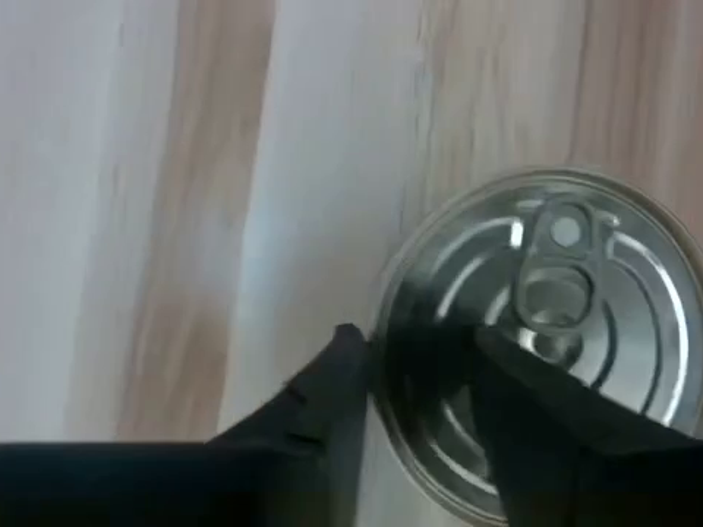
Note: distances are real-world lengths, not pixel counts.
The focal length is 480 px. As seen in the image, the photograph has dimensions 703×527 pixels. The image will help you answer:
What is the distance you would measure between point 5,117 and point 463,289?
13.4 centimetres

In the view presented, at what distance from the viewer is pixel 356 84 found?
0.139 m

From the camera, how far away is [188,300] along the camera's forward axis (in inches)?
5.34

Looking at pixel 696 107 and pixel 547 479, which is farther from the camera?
pixel 696 107

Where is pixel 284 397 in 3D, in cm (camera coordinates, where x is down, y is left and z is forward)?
(2.0, 1.0, 7.1)

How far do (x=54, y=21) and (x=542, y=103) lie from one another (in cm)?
14.2

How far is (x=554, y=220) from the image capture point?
0.132 meters

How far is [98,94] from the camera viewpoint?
0.440 ft

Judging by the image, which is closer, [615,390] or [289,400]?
[289,400]

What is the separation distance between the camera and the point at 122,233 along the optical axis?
0.134m

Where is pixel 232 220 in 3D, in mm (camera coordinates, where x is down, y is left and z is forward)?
(-12, 34, 137)

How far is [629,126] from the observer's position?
14.5 centimetres

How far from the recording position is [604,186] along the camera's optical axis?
13.7 cm

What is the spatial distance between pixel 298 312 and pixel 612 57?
0.412 feet

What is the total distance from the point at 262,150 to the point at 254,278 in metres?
0.037

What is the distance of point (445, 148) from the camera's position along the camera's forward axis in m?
0.141

